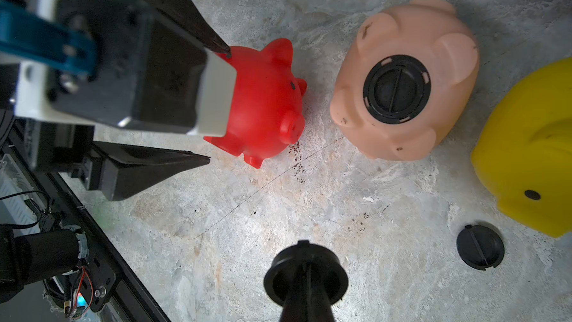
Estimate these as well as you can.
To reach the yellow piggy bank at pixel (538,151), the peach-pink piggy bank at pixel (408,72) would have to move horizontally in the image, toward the right.
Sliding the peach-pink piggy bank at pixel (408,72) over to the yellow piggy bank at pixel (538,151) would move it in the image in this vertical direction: down.
